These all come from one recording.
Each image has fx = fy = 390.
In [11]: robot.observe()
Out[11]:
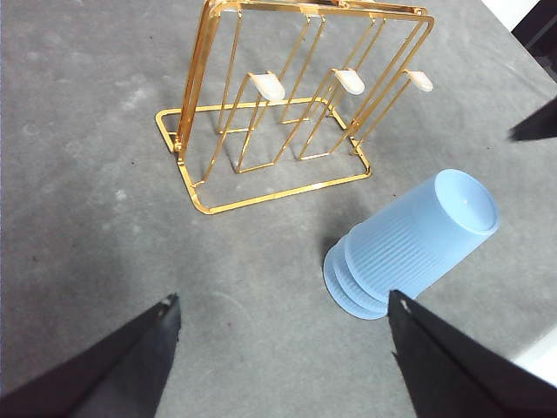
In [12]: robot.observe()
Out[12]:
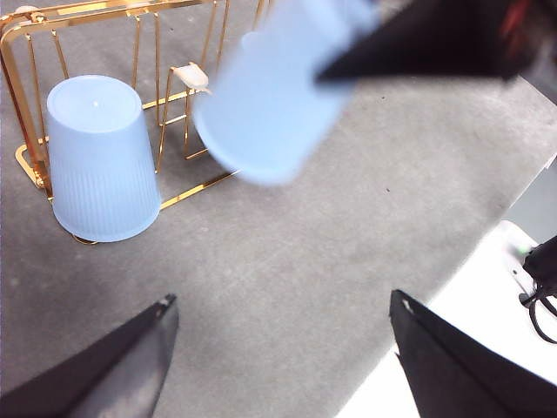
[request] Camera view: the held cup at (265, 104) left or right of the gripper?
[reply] left
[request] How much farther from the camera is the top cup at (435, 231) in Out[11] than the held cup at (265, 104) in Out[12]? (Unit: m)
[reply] 0.079 metres
